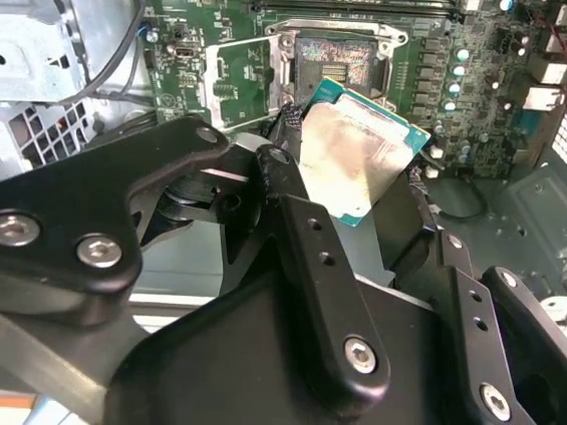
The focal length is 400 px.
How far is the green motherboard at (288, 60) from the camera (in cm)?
29.7
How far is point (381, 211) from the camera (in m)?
0.151
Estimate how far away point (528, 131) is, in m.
0.318
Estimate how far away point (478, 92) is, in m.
0.309
